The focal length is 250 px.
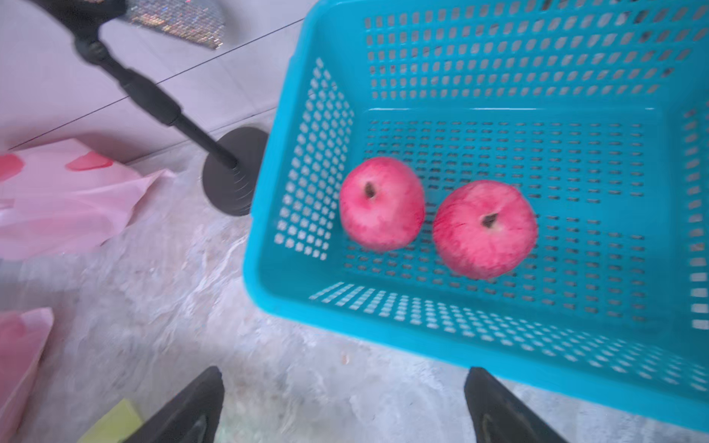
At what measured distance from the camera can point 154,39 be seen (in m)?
0.27

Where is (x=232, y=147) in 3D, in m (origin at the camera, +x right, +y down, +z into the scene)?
(-0.163, -0.092, 0.337)

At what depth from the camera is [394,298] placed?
0.743ft

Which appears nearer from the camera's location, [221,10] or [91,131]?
[221,10]

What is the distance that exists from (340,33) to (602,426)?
379 millimetres

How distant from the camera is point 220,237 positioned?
0.33 metres

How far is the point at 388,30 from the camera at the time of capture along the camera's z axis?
0.24m

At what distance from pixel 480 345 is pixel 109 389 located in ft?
1.46

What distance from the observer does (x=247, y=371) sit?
27.6 cm

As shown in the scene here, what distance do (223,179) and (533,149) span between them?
359 mm

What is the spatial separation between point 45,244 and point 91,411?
20.8 centimetres

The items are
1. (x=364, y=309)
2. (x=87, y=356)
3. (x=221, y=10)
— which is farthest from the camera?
(x=87, y=356)

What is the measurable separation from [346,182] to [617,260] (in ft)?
0.79

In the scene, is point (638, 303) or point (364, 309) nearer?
point (364, 309)

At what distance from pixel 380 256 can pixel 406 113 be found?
161 mm

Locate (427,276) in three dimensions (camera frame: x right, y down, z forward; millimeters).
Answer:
(72, 52, 256)

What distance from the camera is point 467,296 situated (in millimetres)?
243

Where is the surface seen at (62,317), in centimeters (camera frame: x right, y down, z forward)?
(-44.0, 13.5, 36.0)

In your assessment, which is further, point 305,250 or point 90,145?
point 90,145

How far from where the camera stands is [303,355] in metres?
0.27

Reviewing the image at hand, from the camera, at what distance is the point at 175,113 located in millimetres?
229

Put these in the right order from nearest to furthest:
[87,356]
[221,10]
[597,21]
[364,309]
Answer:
1. [364,309]
2. [597,21]
3. [221,10]
4. [87,356]

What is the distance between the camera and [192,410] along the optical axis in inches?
2.79
